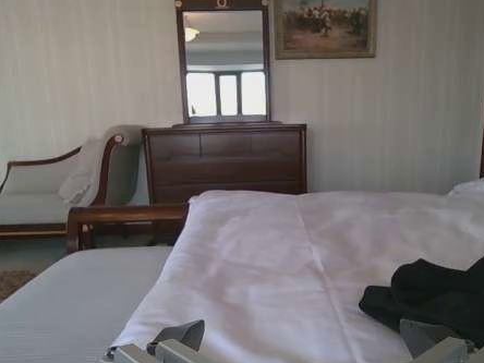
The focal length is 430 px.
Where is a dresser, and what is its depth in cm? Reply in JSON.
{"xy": [192, 159], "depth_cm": 298.0}
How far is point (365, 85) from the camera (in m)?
3.41
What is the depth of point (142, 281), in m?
1.21
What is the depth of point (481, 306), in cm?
45.4
